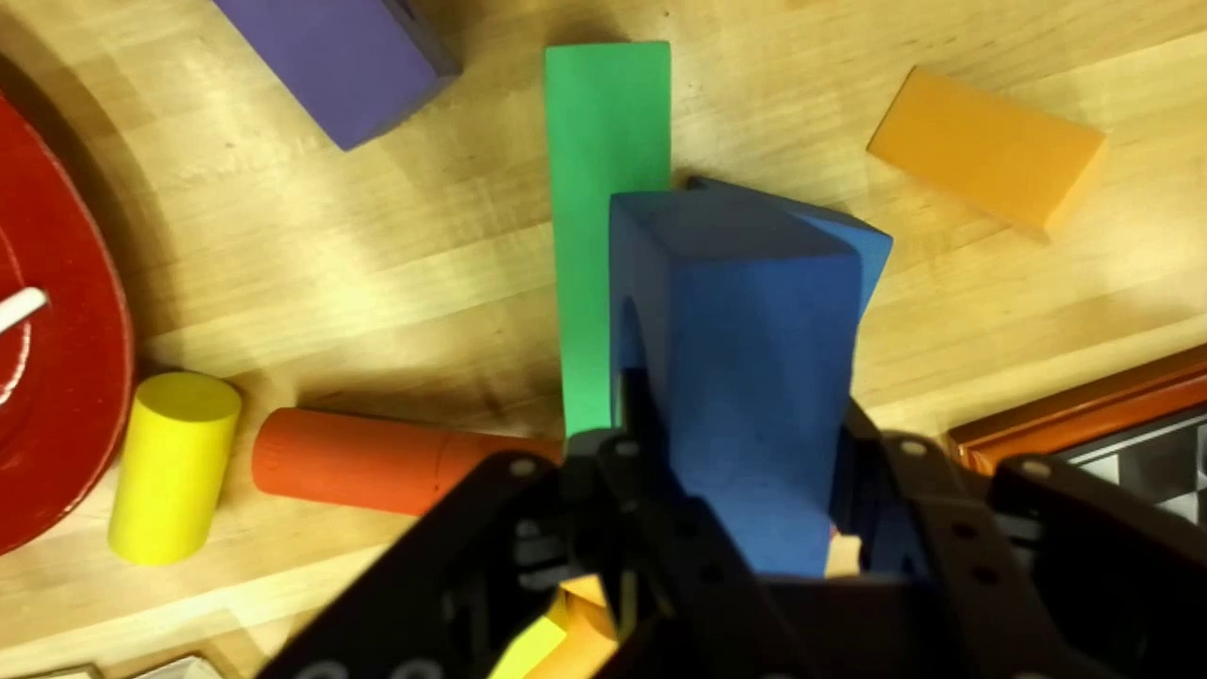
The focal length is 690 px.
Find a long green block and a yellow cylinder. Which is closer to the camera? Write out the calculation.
Long green block: at (605, 78), depth: about 19.9 cm
Yellow cylinder: at (186, 404), depth: about 27.9 cm
Depths: 19.9 < 27.9
Closer to the camera: long green block
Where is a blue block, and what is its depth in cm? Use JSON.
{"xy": [735, 284], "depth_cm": 12.6}
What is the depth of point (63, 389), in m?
0.28
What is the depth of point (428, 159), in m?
0.28
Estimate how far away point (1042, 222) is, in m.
0.25
